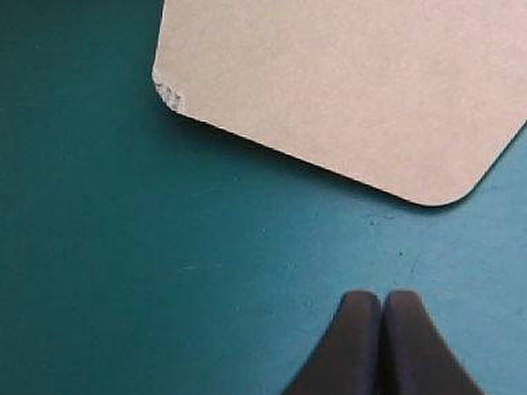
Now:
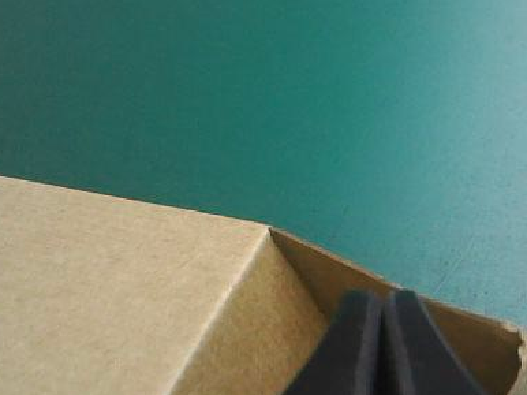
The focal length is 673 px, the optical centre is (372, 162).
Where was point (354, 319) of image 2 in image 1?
on the gripper
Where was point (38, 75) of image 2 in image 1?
out of view
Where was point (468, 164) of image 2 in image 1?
out of view
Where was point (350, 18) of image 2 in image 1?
out of view
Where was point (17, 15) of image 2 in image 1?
out of view
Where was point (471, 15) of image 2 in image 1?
out of view
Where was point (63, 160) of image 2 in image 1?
out of view
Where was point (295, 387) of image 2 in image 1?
on the gripper
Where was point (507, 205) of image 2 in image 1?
out of view
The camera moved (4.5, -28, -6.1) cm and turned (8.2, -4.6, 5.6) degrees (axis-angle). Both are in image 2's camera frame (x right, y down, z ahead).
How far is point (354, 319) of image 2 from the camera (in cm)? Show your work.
In image 1: it moves with the camera, so can't triangulate
Depth by eye ≈ 10.5 cm
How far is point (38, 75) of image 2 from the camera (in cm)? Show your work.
In image 1: out of view, so can't triangulate
Depth by eye ≈ 59.3 cm
